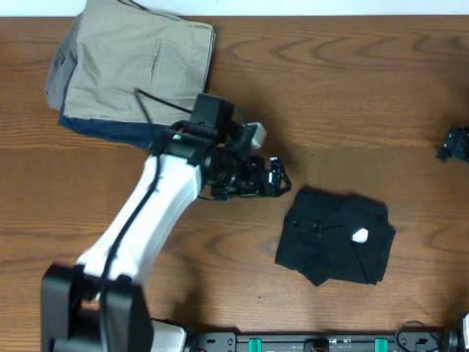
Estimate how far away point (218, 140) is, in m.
0.665
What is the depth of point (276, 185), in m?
0.710
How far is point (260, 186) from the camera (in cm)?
70.7
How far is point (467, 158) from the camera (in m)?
0.766
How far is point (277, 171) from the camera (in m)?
0.716
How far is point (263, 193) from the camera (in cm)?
71.8
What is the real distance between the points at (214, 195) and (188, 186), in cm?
21.0
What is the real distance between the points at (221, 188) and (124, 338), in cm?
31.4
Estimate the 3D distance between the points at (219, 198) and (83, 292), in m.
0.345
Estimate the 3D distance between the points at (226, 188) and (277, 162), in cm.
9.4
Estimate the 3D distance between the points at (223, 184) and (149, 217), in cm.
21.0
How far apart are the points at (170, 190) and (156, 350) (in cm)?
23.3
